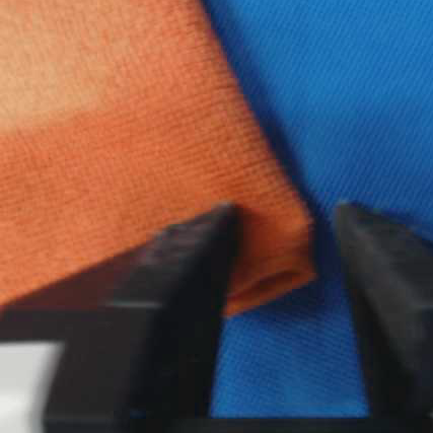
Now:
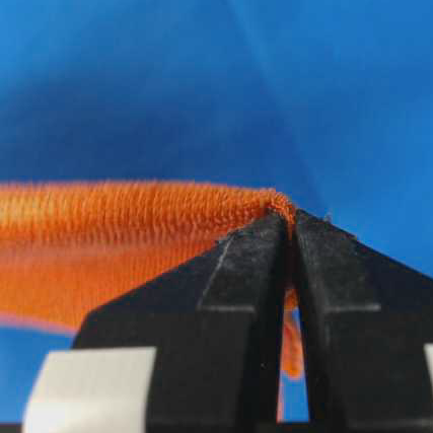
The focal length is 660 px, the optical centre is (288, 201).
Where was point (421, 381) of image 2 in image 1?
on the gripper
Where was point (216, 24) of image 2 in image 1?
out of view
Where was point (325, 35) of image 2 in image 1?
out of view
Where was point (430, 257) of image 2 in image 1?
out of view
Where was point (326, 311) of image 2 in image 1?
on the gripper
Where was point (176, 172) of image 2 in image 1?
out of view
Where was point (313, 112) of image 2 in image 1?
out of view
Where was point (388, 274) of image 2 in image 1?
on the gripper
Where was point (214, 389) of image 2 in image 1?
on the gripper
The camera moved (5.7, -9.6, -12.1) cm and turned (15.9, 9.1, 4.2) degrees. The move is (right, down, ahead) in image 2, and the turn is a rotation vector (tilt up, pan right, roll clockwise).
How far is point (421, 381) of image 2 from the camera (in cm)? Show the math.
Same point in image 1: it moves with the camera, so can't triangulate
Depth by eye: about 7.8 cm
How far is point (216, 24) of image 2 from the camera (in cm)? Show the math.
Same point in image 1: out of view, so can't triangulate
Depth by eye: about 35.6 cm
